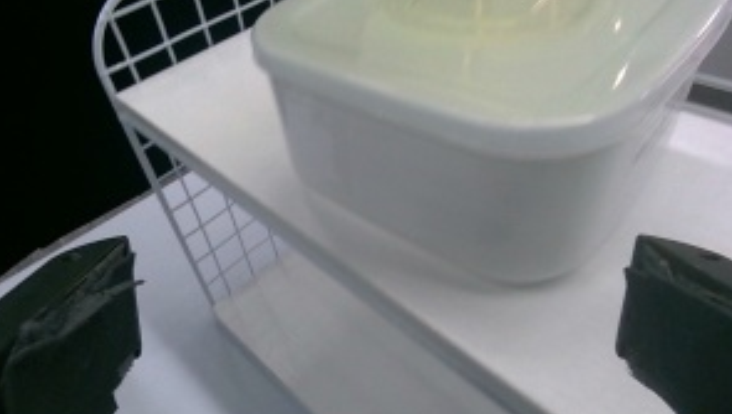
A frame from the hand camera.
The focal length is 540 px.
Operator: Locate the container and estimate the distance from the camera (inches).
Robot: [477, 117], 5.0 inches
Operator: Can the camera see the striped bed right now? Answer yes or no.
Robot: No
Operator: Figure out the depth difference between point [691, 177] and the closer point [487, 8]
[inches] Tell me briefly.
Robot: Something like 1.0 inches.
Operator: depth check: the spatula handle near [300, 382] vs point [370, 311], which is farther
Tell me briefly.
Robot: The camera can't see the spatula handle from here.
